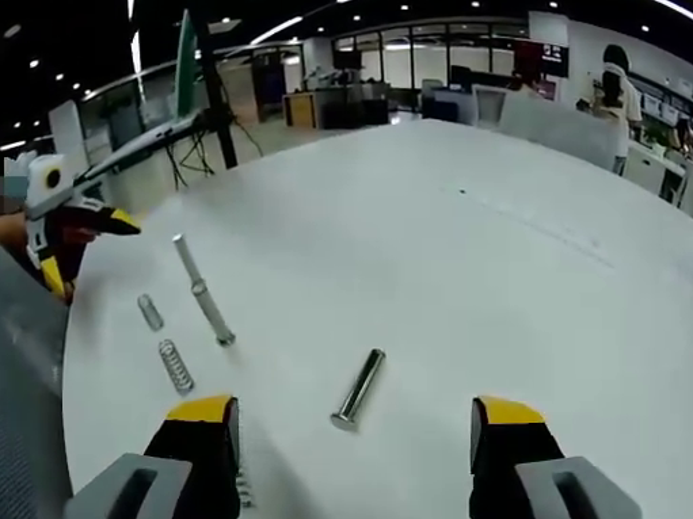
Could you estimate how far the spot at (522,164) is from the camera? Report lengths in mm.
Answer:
555 mm
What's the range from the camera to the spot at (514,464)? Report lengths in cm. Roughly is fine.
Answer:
5 cm
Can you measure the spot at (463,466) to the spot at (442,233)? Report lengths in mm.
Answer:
252 mm
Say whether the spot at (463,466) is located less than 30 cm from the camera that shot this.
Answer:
yes
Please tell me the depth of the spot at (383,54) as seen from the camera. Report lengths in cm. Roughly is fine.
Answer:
467 cm
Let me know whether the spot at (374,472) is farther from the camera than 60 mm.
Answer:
yes
